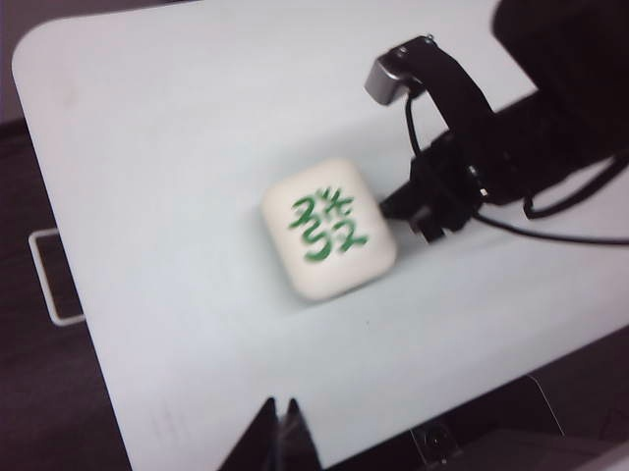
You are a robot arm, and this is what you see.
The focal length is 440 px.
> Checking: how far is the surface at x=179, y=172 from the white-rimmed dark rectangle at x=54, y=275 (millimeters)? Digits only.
141
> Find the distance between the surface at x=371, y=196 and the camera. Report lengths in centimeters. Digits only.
35.5
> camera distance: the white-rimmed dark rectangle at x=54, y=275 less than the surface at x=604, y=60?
no
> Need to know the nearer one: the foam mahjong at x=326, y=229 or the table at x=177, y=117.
foam mahjong
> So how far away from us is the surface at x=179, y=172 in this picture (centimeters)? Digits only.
39.9
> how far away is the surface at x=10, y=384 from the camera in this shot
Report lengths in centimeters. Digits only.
93.6
